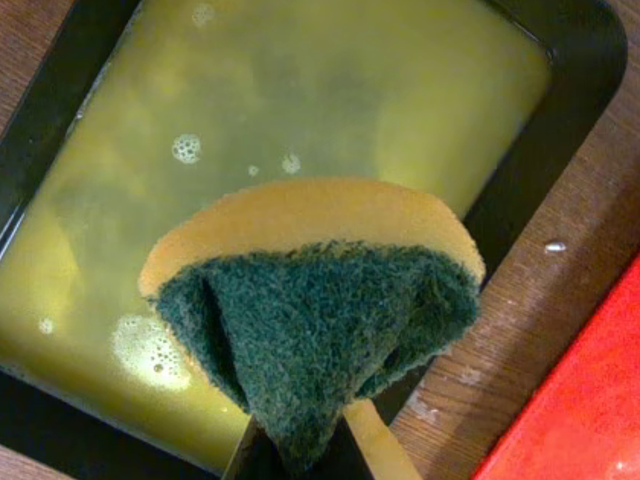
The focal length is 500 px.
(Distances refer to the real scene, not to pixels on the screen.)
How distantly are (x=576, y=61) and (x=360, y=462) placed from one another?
0.699ft

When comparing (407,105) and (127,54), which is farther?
(407,105)

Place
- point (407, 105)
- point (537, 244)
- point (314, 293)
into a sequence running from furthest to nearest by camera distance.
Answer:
point (537, 244)
point (407, 105)
point (314, 293)

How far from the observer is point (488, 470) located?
0.26 meters

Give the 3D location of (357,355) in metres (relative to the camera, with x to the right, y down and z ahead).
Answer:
(0.005, 0.017, 0.074)

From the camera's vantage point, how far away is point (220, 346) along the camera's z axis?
77 mm

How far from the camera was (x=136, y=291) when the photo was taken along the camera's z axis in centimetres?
22.5

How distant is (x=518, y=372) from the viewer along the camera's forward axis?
0.26m

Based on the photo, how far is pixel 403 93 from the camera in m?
0.23

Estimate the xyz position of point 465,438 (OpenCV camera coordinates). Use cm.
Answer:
(7.7, 10.6, 26.4)

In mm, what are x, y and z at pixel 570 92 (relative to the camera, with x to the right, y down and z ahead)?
(111, -65, 223)

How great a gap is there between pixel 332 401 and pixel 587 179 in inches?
8.92

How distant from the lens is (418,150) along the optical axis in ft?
0.77

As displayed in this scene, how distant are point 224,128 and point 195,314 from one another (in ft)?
0.52

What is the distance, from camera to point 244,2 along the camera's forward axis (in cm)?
21.3

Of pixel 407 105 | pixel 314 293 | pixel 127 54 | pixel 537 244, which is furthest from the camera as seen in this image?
pixel 537 244

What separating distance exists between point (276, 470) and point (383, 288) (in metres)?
0.03

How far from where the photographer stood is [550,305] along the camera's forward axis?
25.9 cm

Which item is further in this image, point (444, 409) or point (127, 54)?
point (444, 409)

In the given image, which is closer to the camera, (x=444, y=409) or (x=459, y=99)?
(x=459, y=99)

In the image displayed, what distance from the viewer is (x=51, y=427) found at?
0.695 ft

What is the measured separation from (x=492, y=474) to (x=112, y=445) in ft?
0.65

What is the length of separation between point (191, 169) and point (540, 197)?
14.9cm
